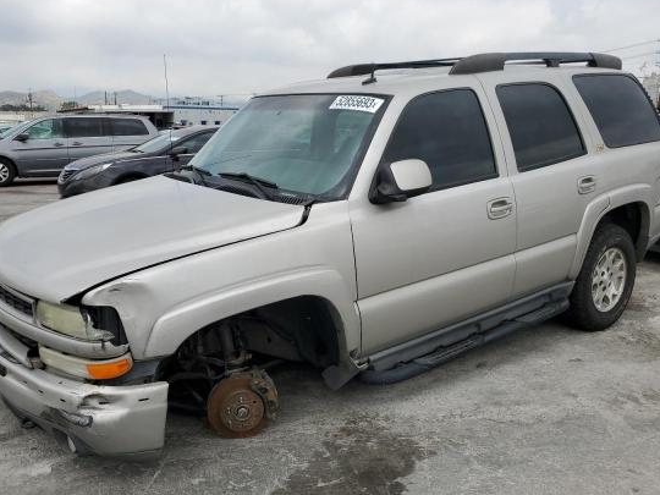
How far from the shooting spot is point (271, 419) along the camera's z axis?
342 centimetres

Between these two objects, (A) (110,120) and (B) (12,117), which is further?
(B) (12,117)

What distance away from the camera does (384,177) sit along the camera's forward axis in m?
3.30

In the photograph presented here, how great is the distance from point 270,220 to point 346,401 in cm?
129

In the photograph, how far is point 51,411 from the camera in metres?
2.73

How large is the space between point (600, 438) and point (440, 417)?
0.81 metres

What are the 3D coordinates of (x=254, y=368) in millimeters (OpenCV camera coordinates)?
(-383, 617, 3315)

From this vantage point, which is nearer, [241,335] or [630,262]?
[241,335]

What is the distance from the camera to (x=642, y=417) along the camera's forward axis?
364 centimetres

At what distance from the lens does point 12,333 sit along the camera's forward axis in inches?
121

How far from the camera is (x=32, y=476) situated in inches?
117

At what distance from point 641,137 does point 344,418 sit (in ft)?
10.5

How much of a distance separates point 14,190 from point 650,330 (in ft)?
44.1

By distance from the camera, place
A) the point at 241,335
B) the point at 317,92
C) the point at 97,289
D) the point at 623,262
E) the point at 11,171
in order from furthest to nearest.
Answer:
the point at 11,171
the point at 623,262
the point at 317,92
the point at 241,335
the point at 97,289

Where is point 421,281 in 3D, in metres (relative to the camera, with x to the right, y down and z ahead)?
(0.49, 0.19, 3.57)

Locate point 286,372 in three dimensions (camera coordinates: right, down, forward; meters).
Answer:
(-0.28, 0.80, 4.18)

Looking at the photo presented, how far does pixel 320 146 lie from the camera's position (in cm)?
361

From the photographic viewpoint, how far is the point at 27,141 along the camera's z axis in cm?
1519

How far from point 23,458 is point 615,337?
4.00m

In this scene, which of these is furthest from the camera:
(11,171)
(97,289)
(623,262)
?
(11,171)

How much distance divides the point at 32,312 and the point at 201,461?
1.06 m

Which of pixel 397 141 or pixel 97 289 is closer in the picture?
pixel 97 289

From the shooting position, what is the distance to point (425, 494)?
2.88 metres
